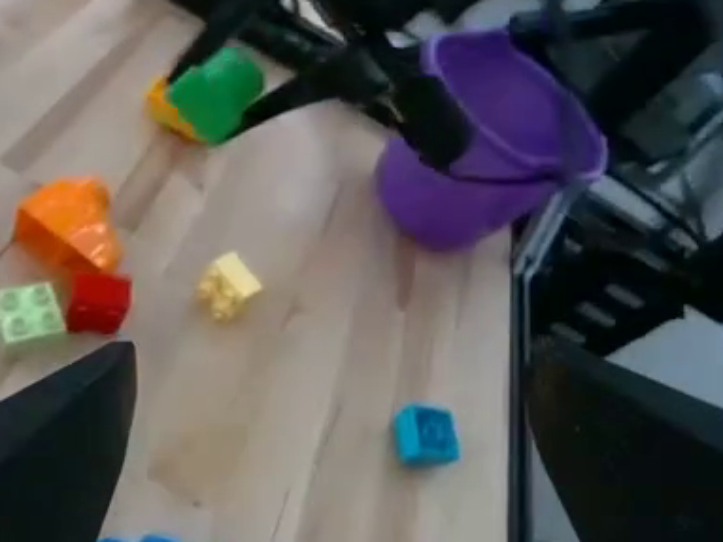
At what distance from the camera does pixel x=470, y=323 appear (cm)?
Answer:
52.3
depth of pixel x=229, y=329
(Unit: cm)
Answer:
39.0
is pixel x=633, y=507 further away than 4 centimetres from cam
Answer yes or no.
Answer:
Yes.
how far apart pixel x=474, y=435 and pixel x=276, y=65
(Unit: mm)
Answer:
390
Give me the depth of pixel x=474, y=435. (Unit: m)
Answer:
0.452
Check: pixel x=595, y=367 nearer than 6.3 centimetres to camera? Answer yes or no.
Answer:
No.
